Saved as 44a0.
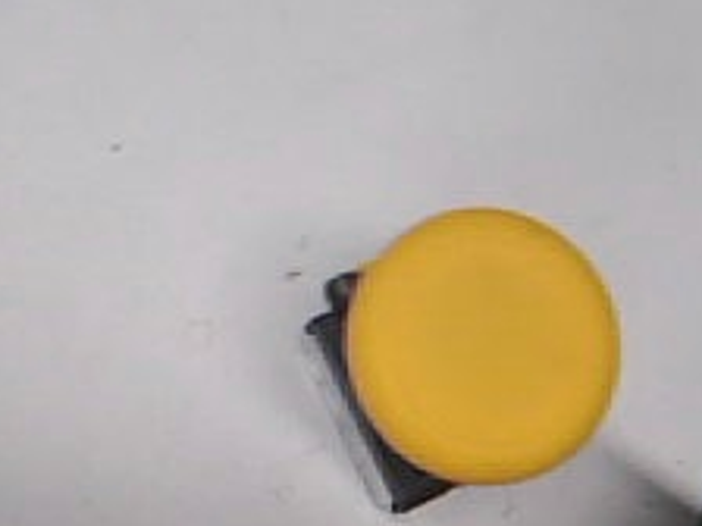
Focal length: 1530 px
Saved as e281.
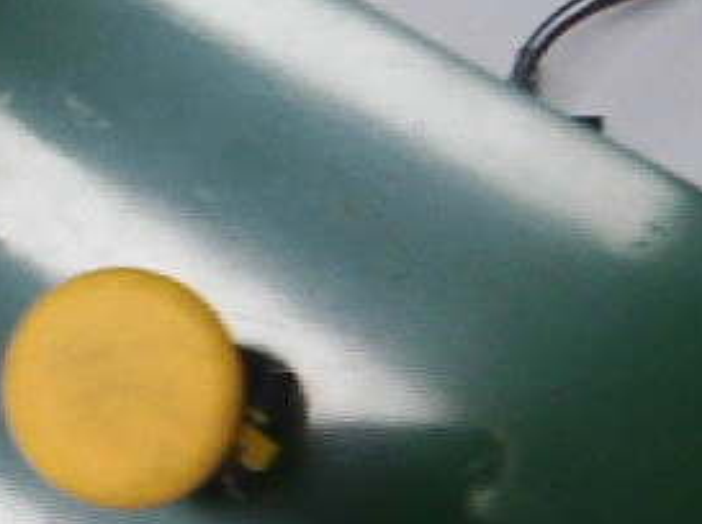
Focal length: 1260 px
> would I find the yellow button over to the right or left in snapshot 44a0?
right
